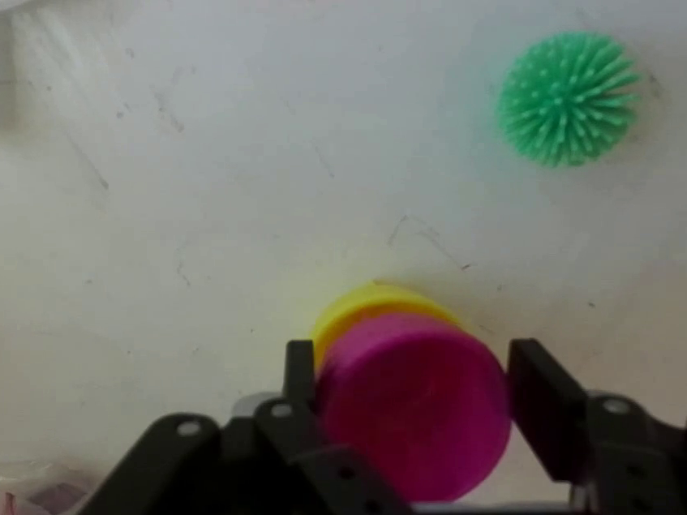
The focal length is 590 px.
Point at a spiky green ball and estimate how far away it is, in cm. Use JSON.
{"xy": [568, 99], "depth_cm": 17.2}
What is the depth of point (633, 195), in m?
0.213
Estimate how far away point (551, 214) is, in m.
0.212
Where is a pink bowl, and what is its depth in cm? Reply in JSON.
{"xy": [419, 388], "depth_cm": 18.1}
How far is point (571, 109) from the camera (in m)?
0.172
